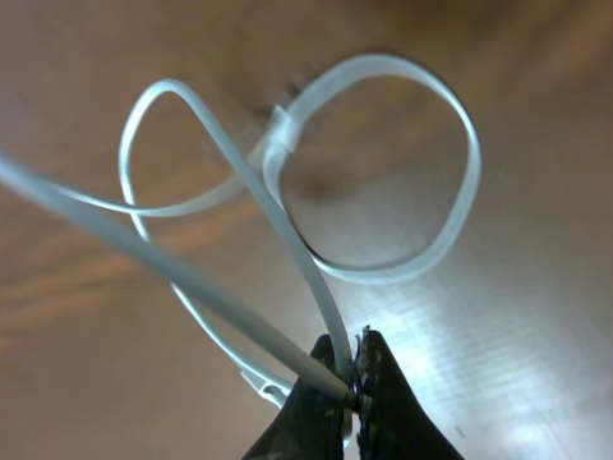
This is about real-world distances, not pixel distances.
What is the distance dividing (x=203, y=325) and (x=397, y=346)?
12.0 centimetres

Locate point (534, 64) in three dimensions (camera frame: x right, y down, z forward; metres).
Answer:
(0.099, -0.072, 0.171)

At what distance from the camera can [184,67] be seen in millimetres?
217

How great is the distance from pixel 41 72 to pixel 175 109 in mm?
84

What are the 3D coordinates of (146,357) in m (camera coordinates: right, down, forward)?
(-0.106, 0.085, 0.285)

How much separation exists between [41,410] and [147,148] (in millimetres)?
234

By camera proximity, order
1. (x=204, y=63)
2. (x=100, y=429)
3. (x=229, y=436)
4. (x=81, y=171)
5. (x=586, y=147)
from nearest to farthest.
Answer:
(x=586, y=147)
(x=204, y=63)
(x=81, y=171)
(x=229, y=436)
(x=100, y=429)

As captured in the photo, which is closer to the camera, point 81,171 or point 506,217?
point 506,217

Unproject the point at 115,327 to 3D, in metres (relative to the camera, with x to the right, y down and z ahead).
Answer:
(-0.125, 0.065, 0.284)

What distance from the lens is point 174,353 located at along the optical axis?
27.7cm

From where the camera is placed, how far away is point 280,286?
240 millimetres

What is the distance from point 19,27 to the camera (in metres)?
0.24

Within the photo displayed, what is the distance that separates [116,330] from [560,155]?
0.28 m

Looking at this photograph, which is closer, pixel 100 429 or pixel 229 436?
pixel 229 436

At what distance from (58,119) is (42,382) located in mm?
197

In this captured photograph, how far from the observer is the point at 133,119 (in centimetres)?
23.4

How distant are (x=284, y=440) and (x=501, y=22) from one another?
7.29 inches

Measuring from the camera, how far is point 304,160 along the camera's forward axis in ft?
0.70

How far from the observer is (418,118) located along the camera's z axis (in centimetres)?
19.1

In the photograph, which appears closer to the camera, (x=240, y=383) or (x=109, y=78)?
(x=109, y=78)

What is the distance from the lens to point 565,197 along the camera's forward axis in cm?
18.3

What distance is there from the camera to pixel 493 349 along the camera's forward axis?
214 millimetres

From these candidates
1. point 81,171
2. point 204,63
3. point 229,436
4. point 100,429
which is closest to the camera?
point 204,63
